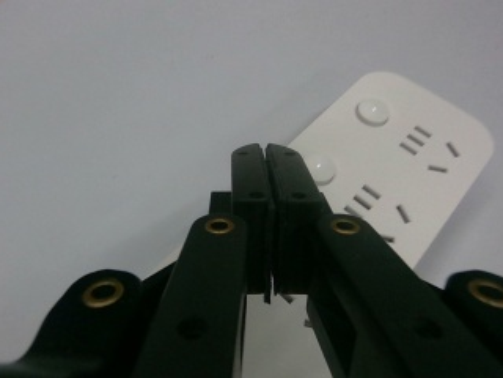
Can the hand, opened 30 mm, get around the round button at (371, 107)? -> yes
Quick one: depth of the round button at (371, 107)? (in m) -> 0.157 m
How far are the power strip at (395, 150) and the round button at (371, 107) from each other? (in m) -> 0.024 m
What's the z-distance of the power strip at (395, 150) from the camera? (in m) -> 0.148 m
